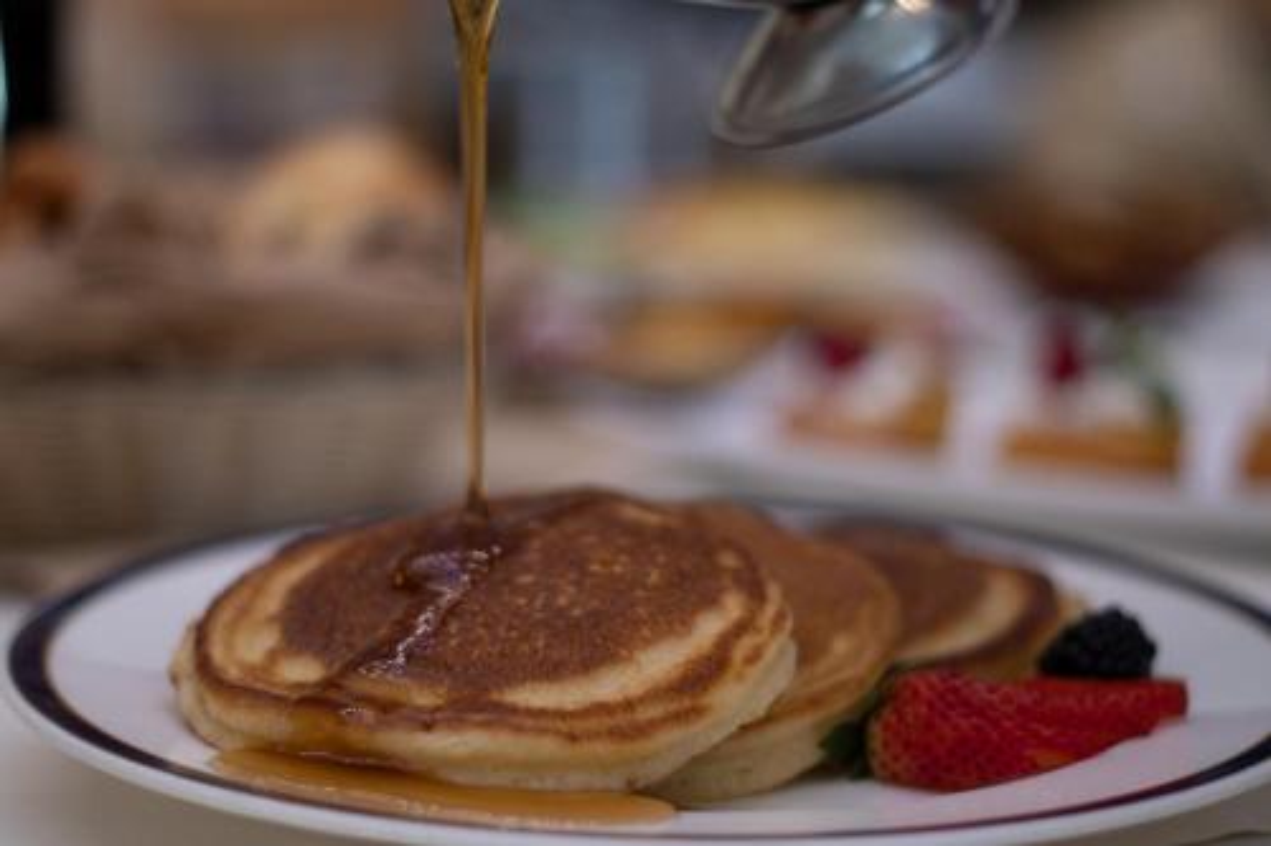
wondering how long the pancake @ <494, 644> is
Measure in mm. 99
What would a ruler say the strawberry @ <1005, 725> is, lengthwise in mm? 53
